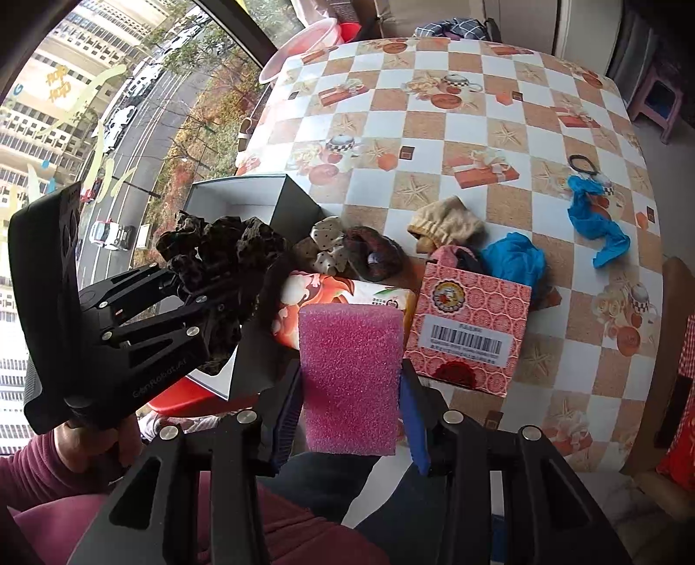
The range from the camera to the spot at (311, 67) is 0.434 m.
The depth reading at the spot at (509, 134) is 0.293 m.
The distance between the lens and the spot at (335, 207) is 0.373 m.
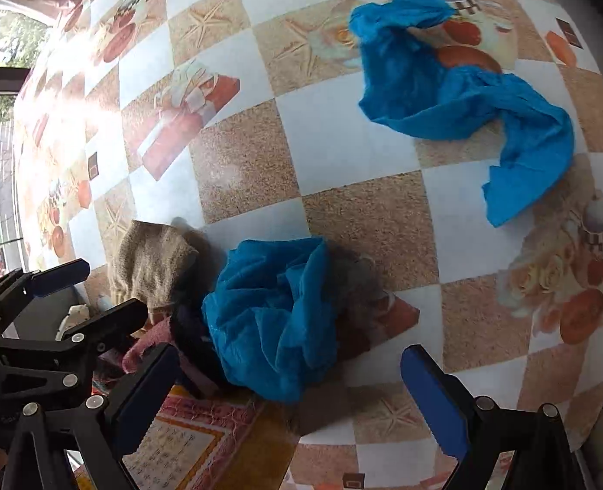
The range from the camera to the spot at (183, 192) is 0.165 m.
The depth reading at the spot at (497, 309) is 0.123 m.
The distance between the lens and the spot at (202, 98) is 0.150 m.
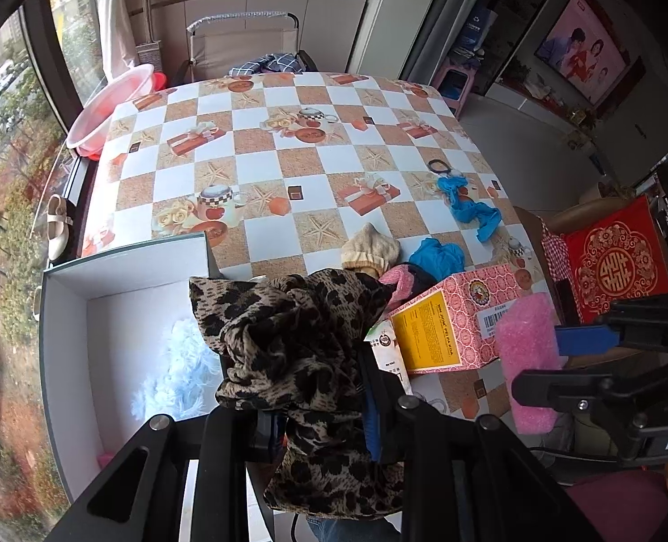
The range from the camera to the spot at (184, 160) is 0.358 m.
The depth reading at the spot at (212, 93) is 0.420 m.
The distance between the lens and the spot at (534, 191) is 1.496 m.
